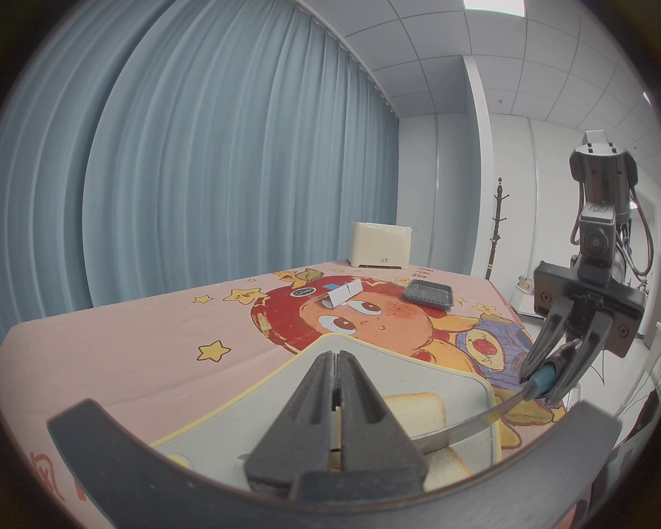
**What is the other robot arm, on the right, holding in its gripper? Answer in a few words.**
A knife with a teal handle.

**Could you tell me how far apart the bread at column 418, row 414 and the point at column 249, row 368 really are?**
approximately 15.0 cm

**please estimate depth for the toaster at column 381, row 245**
approximately 62.0 cm

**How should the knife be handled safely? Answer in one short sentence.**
Hold it by its handle and keep the blade away from people.

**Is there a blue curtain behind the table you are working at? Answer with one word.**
Yes

